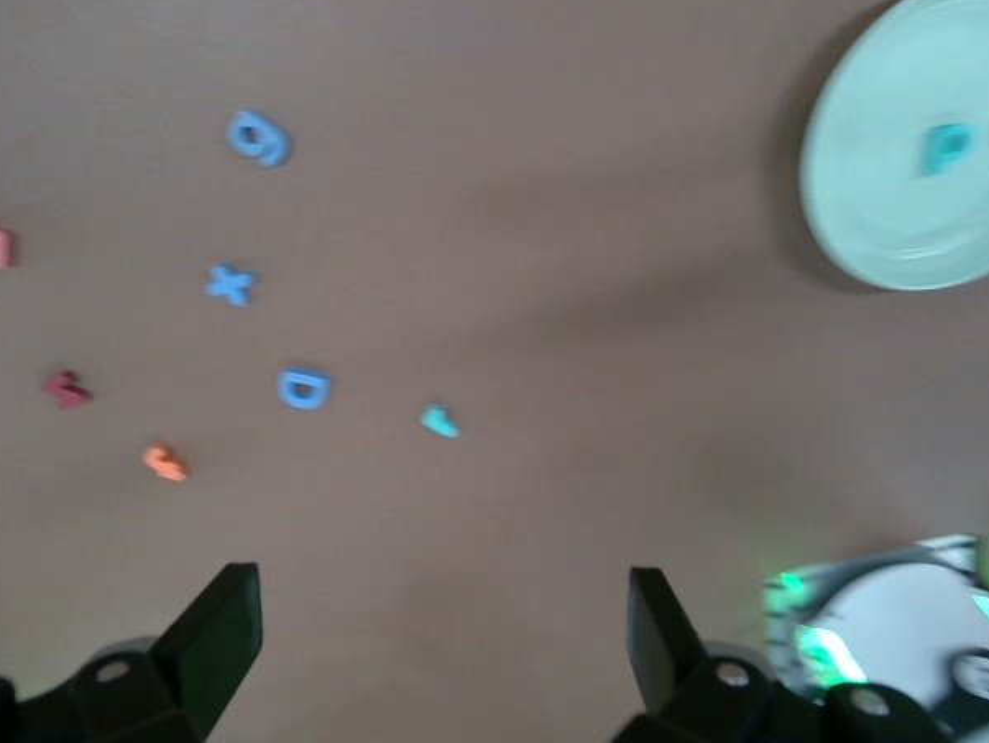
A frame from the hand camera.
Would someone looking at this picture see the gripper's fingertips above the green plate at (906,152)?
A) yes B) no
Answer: B)
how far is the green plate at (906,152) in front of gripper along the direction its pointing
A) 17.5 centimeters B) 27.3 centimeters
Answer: B)
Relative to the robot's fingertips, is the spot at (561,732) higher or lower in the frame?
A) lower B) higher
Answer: A)
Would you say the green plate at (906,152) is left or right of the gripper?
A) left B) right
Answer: B)
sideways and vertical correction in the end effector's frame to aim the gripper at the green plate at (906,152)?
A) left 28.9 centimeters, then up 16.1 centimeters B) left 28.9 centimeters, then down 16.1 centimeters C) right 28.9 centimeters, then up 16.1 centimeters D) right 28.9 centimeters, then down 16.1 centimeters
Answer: C)
